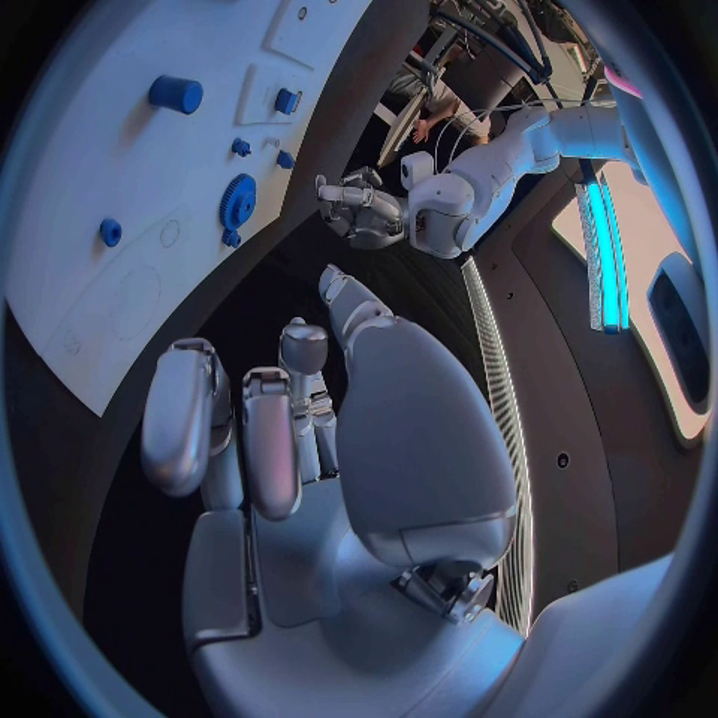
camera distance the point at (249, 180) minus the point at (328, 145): -18 cm
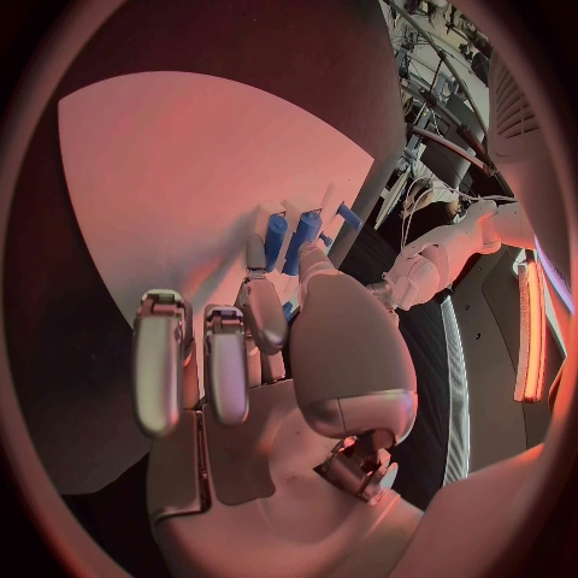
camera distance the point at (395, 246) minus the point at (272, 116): 186 cm
